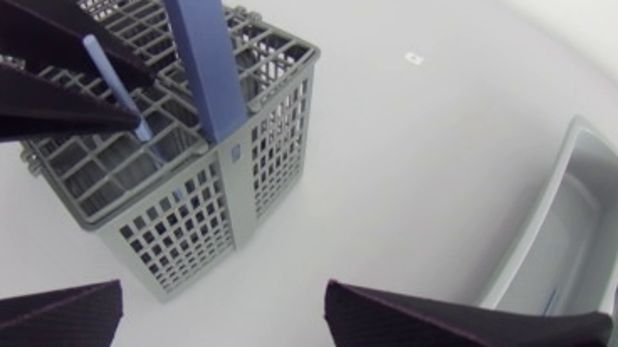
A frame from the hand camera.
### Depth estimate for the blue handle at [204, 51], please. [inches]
5.0 inches.

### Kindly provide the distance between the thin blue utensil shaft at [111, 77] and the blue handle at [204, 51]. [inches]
1.3 inches.

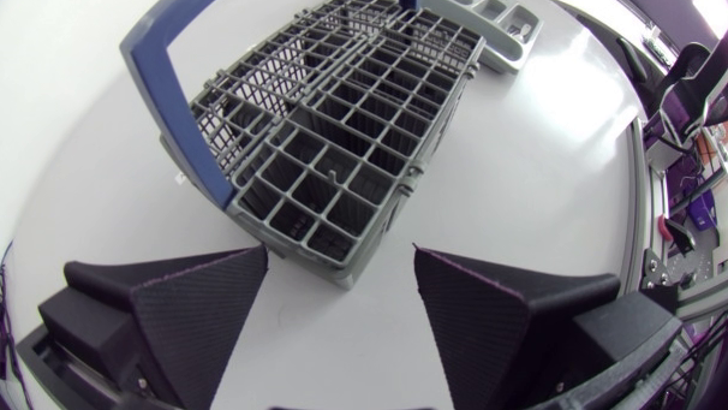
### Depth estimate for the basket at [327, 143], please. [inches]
5.0 inches.

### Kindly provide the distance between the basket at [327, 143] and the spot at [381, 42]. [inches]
3.8 inches.

